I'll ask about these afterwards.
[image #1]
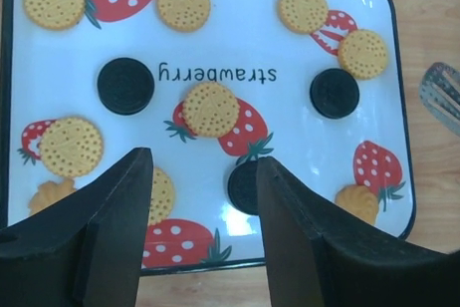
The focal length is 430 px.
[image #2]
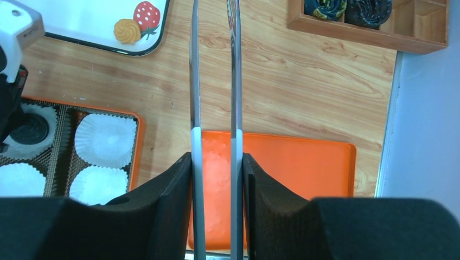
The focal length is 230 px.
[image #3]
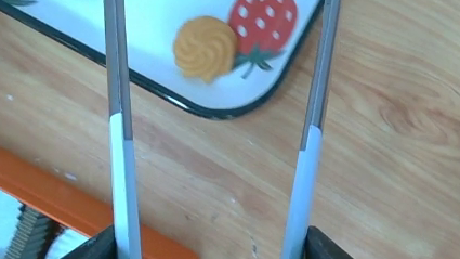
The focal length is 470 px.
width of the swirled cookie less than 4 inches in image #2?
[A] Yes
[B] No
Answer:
[A]
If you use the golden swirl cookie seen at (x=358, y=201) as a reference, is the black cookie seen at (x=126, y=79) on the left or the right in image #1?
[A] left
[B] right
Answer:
[A]
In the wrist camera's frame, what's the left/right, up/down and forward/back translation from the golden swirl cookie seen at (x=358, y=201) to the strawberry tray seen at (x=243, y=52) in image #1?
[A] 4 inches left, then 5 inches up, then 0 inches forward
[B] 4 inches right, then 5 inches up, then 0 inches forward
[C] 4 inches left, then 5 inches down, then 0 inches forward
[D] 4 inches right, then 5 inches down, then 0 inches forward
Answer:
[A]
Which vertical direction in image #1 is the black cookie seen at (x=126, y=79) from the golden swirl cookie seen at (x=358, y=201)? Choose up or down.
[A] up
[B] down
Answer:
[A]
